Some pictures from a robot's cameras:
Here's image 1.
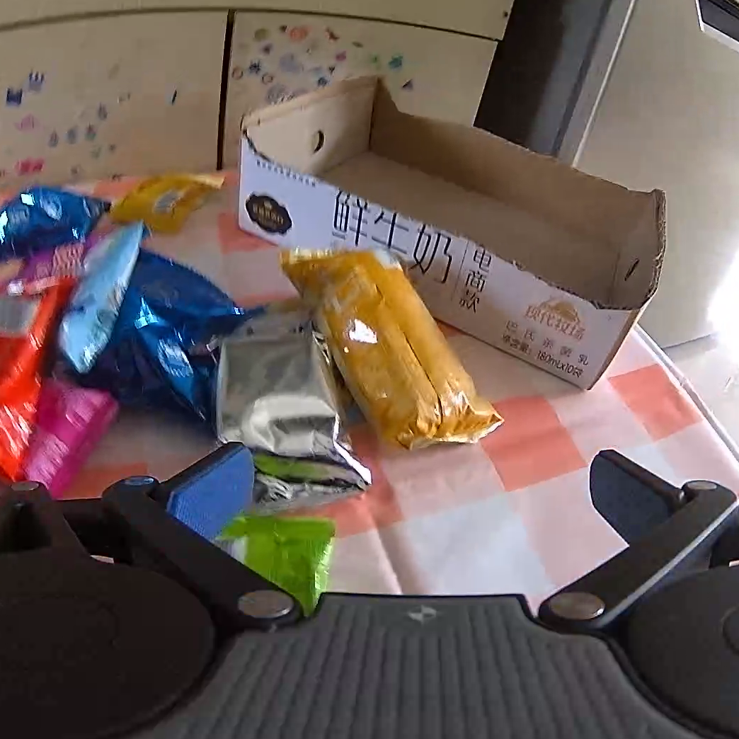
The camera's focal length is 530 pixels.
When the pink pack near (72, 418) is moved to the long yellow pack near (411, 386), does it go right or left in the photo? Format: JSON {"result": "right"}
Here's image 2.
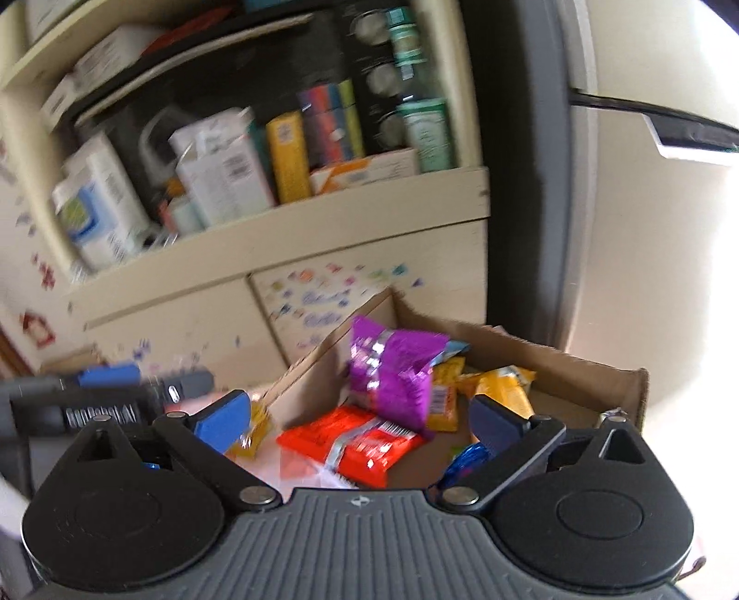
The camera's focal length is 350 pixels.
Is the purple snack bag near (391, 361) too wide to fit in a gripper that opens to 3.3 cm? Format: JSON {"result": true}
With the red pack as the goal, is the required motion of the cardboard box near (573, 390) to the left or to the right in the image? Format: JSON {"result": "left"}
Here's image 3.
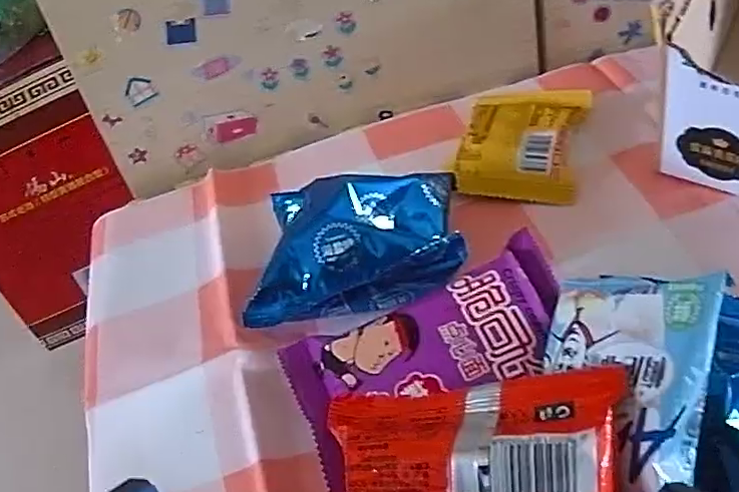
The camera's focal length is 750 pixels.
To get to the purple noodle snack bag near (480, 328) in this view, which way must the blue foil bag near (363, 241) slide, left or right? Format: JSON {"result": "right"}
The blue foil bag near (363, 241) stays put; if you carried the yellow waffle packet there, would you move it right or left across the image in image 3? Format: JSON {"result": "left"}
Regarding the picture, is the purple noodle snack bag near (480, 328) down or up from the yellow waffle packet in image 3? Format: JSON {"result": "down"}
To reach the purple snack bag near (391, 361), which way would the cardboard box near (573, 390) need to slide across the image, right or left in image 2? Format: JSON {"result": "left"}
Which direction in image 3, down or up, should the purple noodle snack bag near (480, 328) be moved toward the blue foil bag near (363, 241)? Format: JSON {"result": "up"}
